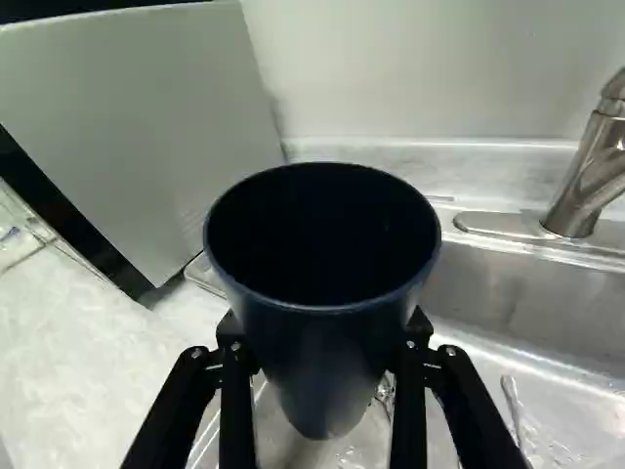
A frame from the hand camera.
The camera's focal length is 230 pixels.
Prompt: please estimate depth for the cup @ column 323, row 297
Response: 16.5cm, roughly.

Prompt: Measure the cup @ column 323, row 297 to the counter @ column 83, row 375, straight line.
Response: Looks like 34.8cm.

Prompt: Quick check: how far is the thin utensil @ column 512, row 396 from the point at column 485, row 106?
Response: About 45.1cm, straight-line.

Prompt: The counter @ column 83, row 375 — depth?
Response: It's 28.5cm away.

Prompt: Range to the thin utensil @ column 512, row 396?
Response: Approximately 35.7cm.

Prompt: What distance is there between the point at column 379, row 323 and the point at column 523, row 382?
Response: Best guess: 46.9cm.

Prompt: Could you estimate how far the point at column 460, row 173 is from the camera?
Response: About 39.8cm.

Prompt: dist the point at column 443, row 116 to the point at column 460, row 173?
Response: The distance is about 9.8cm.

